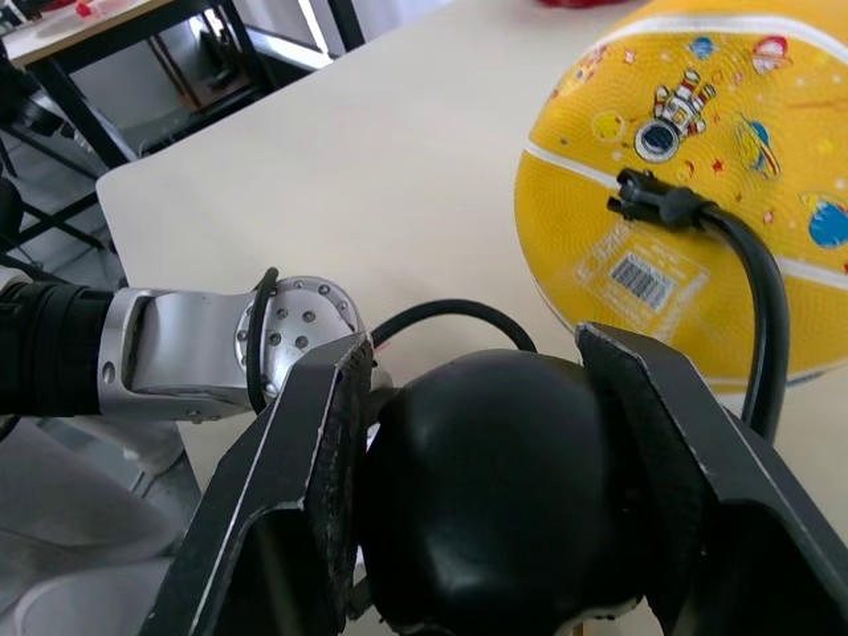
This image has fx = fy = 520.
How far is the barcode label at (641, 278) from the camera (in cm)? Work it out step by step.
Actual span ≈ 2.3 cm
Opposite edges: (620, 262), (666, 297)
Span in pixels = √((666 - 620)² + (297 - 262)²) = 58 px
Distance = focal length · actual span / span in pixels = 520 · 2.3 / 58 = 20.6 cm
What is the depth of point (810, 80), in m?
0.15
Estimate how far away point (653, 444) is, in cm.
6.9
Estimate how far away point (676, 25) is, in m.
0.18
